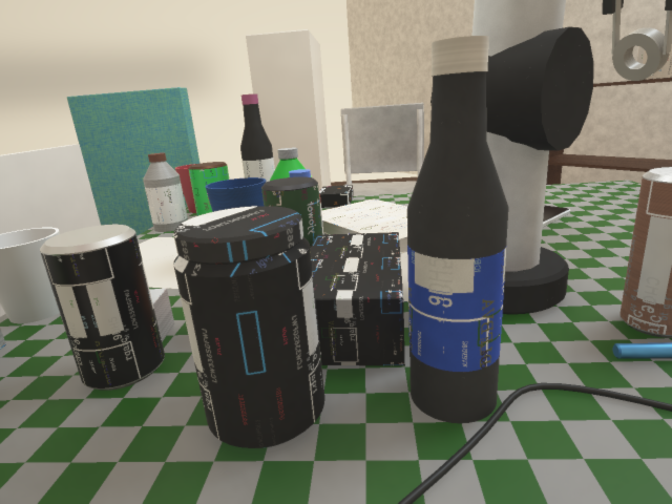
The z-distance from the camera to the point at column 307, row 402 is 27.1 cm.
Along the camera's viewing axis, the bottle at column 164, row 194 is 77.8 cm out.
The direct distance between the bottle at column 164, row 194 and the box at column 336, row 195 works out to 33.1 cm.
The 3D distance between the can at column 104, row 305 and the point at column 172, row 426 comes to 10.3 cm.
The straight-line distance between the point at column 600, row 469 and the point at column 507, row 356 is 11.4 cm.
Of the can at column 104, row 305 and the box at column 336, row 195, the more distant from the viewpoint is the box.
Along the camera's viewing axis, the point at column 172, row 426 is 29.6 cm out.
